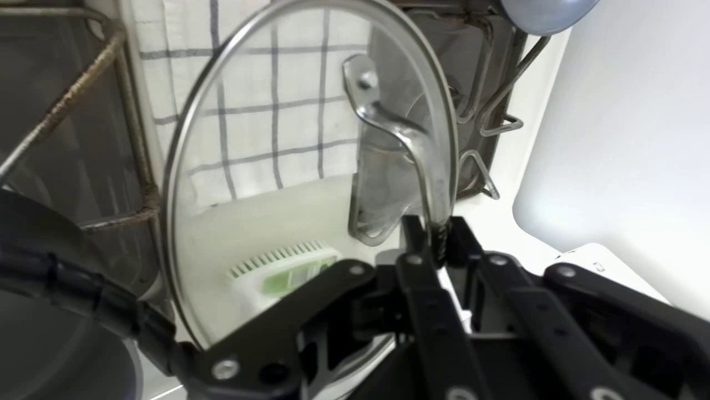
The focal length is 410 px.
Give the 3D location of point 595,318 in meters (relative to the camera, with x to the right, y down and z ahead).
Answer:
(0.064, 0.031, 0.110)

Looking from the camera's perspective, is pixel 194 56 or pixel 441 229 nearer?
pixel 441 229

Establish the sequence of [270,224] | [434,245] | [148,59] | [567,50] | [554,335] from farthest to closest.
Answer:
[567,50]
[270,224]
[148,59]
[434,245]
[554,335]

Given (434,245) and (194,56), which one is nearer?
(434,245)

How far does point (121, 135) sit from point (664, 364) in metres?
0.28

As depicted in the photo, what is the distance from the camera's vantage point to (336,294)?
0.353 ft

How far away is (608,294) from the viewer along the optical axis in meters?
0.11

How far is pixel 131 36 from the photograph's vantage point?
0.706 ft

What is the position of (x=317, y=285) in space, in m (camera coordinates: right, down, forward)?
(-0.011, 0.023, 0.112)

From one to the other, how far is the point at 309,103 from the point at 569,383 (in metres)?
0.27

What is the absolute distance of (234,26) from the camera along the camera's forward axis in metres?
0.24

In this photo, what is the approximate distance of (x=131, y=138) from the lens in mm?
252

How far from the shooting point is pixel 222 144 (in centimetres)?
28.4

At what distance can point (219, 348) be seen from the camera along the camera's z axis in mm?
89

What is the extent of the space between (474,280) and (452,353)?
0.174ft

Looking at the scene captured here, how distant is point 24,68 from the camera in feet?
0.69

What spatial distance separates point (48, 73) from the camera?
0.21 meters

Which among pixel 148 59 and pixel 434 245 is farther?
pixel 148 59

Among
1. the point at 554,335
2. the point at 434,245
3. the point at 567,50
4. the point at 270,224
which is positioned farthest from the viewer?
the point at 567,50

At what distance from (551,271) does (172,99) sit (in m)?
0.22

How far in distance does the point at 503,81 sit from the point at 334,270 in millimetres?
374

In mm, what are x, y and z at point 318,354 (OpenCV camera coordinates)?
(-10, 38, 102)

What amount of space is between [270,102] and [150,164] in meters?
0.09
